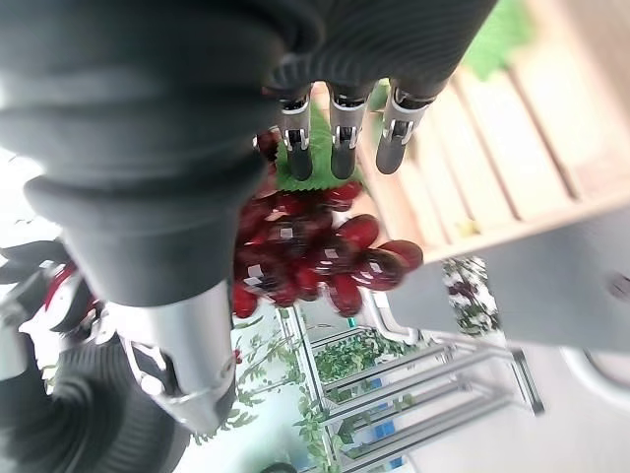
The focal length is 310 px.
Input: Estimate the distance between the camera and the spot at column 244, row 17. Answer in centimetres.
Output: ~4.6 centimeters
Input: Estimate the distance between the camera and the spot at column 330, row 164. Answer in centimetres.
Output: ~17.8 centimeters
Input: Estimate the distance between the camera and the spot at column 346, row 223. Answer in centimetres.
Output: ~16.5 centimeters
Input: Estimate the distance between the camera and the spot at column 381, row 165. Answer in centimetres.
Output: ~18.4 centimeters
Input: Estimate the distance between the camera and the spot at column 138, row 206. Answer in centimetres.
Output: ~5.1 centimeters
Input: Estimate the distance between the camera and the spot at column 281, row 77. Answer in centimetres.
Output: ~7.6 centimeters
Input: Determine whether the spot at column 594, row 303 is positioned at a distance of less than 59 centimeters from the camera. Return a boolean.
Output: true
